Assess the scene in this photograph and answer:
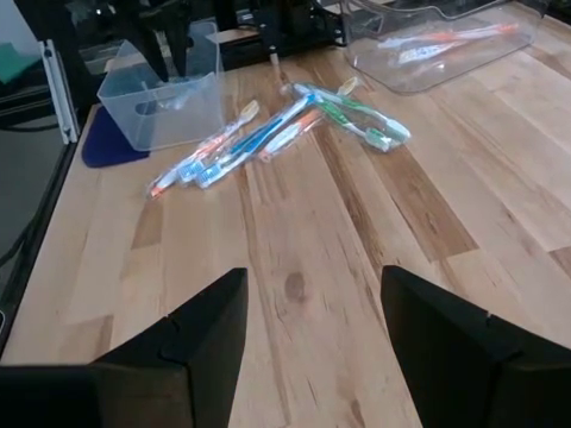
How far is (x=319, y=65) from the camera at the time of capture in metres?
0.59

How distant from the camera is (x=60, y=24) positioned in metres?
0.54

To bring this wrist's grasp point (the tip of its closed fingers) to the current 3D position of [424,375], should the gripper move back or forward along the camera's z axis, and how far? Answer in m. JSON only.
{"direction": "back", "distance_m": 0.028}

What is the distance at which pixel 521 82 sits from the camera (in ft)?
1.53

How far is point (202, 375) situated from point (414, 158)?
1.241ft

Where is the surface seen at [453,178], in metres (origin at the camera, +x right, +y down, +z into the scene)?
(0.162, -0.034, 0.371)

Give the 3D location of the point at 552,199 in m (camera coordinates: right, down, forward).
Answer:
(0.232, -0.013, 0.333)

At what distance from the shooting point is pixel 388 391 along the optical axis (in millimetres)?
246

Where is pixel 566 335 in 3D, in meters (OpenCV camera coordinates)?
(0.185, 0.080, 0.251)

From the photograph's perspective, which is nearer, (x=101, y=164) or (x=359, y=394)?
(x=359, y=394)

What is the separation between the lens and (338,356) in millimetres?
268

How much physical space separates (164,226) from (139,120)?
14.6cm

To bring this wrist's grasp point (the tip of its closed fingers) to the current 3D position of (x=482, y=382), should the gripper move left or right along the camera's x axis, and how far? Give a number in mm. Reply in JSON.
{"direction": "right", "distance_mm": 21}

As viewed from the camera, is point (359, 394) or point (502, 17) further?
point (502, 17)

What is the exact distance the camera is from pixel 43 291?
35.7 centimetres

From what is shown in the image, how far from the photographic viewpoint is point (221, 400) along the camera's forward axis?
0.255ft

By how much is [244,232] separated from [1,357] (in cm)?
22.4

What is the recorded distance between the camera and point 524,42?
533mm

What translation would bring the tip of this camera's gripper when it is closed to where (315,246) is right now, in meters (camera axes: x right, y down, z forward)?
(0.016, 0.010, 0.233)

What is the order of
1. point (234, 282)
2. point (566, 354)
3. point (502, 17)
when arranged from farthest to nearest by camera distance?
point (502, 17), point (234, 282), point (566, 354)

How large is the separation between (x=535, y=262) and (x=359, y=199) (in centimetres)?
15.3

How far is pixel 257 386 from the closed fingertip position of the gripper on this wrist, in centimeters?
18.5

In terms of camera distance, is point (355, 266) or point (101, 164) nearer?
point (355, 266)

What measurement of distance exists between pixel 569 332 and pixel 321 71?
1.485ft

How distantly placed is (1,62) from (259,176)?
3671 mm

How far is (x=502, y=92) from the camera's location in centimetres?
46.0

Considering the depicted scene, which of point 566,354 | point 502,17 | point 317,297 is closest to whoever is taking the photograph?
point 566,354
